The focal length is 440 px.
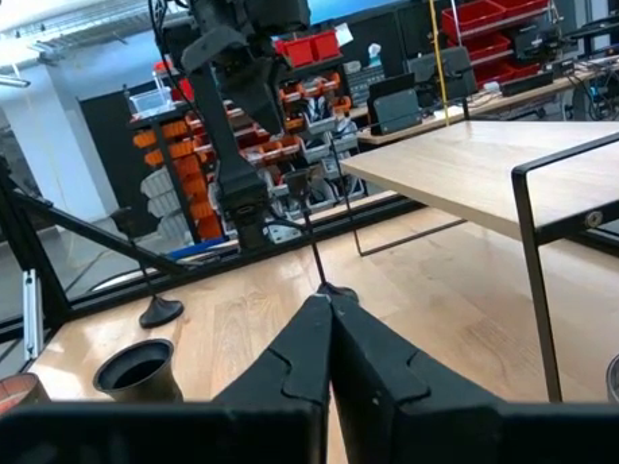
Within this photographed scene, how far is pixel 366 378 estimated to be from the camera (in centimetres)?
6.9

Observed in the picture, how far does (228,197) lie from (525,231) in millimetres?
536

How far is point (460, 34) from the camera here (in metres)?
4.310

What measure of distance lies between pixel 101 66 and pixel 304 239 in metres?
4.262

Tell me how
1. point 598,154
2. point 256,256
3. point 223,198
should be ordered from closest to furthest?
point 598,154
point 223,198
point 256,256

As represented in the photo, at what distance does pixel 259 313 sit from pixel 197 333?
86mm

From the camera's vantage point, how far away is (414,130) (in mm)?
2268

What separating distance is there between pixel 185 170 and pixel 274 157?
69.1cm

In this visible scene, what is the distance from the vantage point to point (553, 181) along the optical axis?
30.4 centimetres

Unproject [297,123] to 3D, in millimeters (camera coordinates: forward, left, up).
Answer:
(2314, 69, 574)

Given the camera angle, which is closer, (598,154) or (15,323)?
(598,154)

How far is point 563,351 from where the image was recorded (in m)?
0.362

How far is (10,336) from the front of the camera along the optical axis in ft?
2.372

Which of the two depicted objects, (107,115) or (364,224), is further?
(107,115)

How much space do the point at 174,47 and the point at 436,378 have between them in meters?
0.725

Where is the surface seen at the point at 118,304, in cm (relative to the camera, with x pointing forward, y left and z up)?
(74.1, 33.7, -12.6)

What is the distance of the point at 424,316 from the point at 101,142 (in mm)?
3793

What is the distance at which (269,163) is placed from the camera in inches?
91.09

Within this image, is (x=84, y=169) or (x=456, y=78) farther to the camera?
(x=84, y=169)

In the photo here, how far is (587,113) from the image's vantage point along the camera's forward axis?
2.793 metres

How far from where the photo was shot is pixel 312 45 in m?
2.235

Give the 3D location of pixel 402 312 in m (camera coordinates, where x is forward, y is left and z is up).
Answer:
(0.484, -0.101, -0.088)

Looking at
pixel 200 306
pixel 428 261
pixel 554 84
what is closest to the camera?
pixel 428 261
